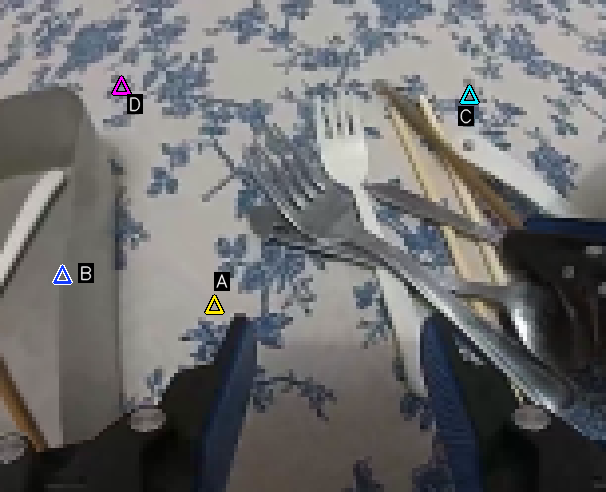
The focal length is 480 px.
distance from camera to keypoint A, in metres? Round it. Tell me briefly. About 0.20 metres from the camera.
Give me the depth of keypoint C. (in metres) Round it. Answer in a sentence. Its depth is about 0.26 metres.
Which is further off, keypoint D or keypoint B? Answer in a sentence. Keypoint D is deeper.
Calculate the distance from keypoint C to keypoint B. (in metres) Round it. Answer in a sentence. It's about 0.24 metres.
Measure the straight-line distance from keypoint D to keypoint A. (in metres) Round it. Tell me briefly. Looks like 0.16 metres.
